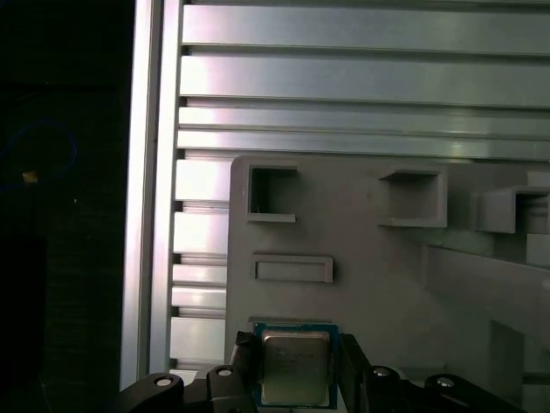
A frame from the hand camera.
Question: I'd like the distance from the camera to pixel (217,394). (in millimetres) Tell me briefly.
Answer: Estimated at 93 mm.

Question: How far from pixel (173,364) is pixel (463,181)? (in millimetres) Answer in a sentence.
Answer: It comes to 257 mm.

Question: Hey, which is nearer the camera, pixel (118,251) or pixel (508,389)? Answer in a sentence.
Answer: It's pixel (508,389).

